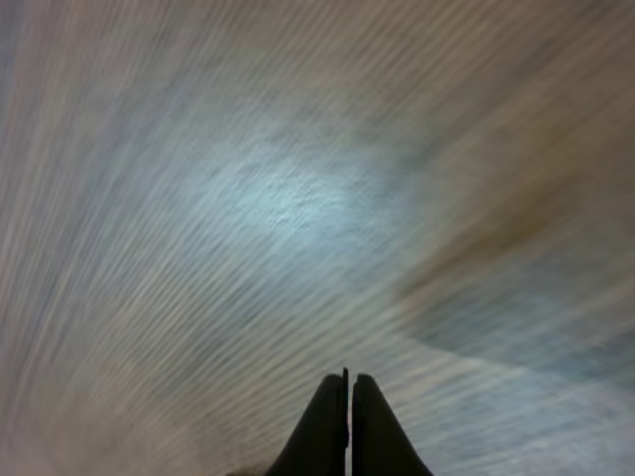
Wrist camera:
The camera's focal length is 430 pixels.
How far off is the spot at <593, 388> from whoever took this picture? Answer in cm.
9.2 centimeters.
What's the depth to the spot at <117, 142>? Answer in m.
0.128 meters.
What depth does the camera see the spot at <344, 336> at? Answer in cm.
11.9 centimeters.
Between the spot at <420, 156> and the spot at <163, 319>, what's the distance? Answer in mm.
109 millimeters.
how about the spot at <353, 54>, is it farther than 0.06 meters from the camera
Yes.
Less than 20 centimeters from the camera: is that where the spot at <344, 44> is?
Yes.
